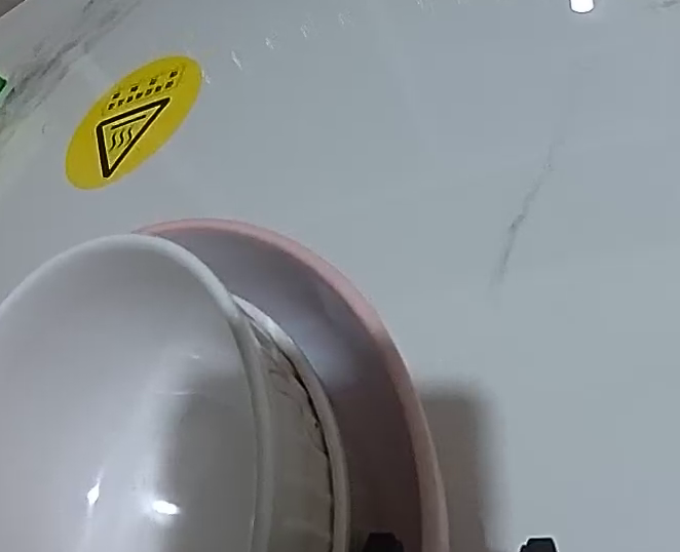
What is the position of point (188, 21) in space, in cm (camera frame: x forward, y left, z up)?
(38.9, 10.5, 17.0)

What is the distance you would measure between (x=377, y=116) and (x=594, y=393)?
6.02 inches

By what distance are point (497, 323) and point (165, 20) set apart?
33.2 centimetres

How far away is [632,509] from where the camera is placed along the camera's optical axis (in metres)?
0.155

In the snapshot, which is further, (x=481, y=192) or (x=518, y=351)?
(x=481, y=192)

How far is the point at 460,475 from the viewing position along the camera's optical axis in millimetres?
180

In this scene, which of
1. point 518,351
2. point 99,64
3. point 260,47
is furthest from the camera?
point 99,64

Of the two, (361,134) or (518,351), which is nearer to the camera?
(518,351)

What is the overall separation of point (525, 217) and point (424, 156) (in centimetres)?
5.2

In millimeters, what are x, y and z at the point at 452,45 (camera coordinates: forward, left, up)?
(278, -48, 109)

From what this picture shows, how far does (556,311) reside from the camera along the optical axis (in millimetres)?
194

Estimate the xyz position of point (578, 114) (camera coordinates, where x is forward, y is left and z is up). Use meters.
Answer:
(0.232, -0.091, 0.067)

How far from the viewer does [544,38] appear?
261 millimetres

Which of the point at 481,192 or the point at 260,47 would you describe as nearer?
the point at 481,192

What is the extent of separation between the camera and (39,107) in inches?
16.57

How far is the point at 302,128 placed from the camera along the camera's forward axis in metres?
0.284

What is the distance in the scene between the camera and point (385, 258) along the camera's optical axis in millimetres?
230

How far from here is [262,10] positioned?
1.171 ft

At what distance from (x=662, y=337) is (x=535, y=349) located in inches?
1.60

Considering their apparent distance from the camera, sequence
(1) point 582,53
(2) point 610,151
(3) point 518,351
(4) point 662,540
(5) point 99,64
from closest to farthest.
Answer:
(4) point 662,540 < (3) point 518,351 < (2) point 610,151 < (1) point 582,53 < (5) point 99,64

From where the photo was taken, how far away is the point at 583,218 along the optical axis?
208 millimetres

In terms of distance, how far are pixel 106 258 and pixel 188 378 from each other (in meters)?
0.040

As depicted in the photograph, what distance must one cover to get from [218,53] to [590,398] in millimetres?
282
